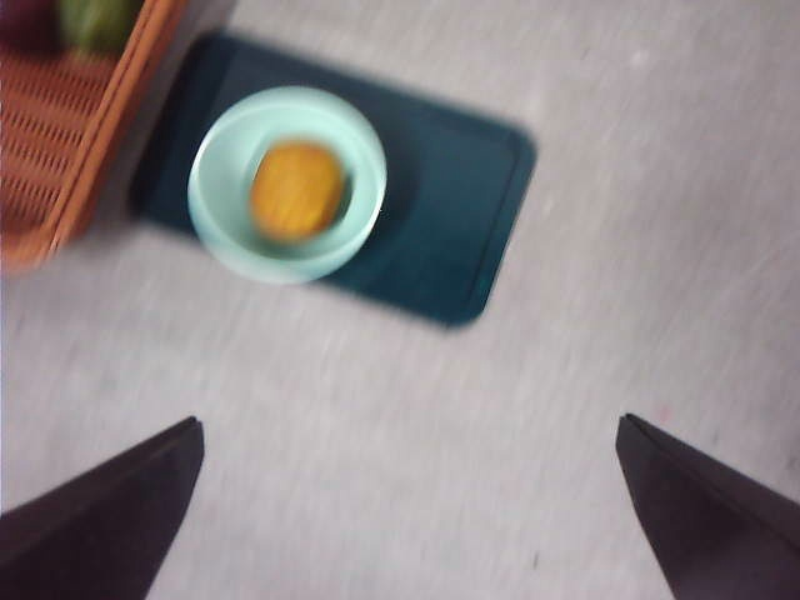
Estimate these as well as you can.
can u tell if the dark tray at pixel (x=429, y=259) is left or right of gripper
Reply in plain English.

Right, no doubt.

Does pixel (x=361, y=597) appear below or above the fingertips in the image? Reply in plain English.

Pixel (x=361, y=597) appears below the fingertips in the image.

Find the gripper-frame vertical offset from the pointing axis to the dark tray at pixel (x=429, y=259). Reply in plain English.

The up/down move of the end effector in its own frame that lines it up with the dark tray at pixel (x=429, y=259) is 4.8 centimeters down.

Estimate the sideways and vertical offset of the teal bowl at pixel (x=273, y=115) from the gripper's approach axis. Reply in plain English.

It's 9.0 centimeters left and 5.0 centimeters up in the gripper's frame.

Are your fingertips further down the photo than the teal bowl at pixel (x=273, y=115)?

Yes.

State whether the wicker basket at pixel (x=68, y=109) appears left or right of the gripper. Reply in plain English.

Easy: left.

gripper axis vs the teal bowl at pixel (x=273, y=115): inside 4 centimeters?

no

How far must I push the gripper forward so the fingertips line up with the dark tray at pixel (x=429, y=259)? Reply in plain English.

It's 28.3 centimeters.

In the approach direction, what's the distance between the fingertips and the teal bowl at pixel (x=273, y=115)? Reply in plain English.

28.5 centimeters along the approach axis.

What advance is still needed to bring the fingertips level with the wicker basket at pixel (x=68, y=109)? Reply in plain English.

33.2 centimeters in the pointing direction.

